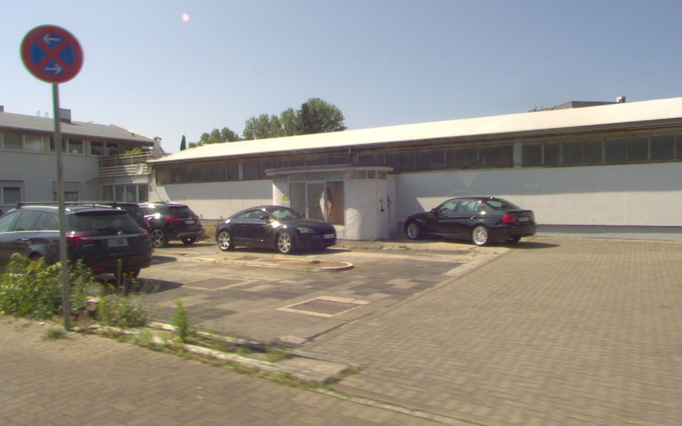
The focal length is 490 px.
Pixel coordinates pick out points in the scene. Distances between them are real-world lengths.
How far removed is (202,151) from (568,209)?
64.8ft

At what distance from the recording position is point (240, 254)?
45.6 ft

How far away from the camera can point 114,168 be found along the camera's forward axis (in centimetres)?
2928

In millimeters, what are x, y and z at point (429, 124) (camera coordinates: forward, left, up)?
(22654, -4116, 3959)

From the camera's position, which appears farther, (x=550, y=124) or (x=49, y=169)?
(x=49, y=169)

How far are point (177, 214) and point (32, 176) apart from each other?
15.2m

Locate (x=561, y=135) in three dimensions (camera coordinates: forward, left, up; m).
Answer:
(16.36, -7.38, 2.52)

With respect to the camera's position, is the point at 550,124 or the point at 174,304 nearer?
the point at 174,304

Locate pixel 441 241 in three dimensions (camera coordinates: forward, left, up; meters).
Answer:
(16.06, -3.30, -0.92)

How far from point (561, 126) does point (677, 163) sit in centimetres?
350

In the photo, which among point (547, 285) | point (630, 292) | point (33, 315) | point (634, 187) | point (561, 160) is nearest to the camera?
point (33, 315)

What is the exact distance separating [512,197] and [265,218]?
29.1ft

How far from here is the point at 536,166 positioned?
16745 millimetres

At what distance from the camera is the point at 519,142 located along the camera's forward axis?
17065 millimetres

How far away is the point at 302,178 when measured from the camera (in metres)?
18.6

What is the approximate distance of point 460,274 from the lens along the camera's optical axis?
9.89 metres

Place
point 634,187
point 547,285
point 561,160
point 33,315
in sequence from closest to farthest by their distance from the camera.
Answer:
point 33,315 → point 547,285 → point 634,187 → point 561,160

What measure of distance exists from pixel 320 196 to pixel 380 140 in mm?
3404

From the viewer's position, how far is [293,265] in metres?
11.0

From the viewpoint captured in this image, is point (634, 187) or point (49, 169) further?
point (49, 169)

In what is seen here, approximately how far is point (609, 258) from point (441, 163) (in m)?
7.87

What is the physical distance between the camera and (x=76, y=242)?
794cm

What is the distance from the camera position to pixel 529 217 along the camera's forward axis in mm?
14416
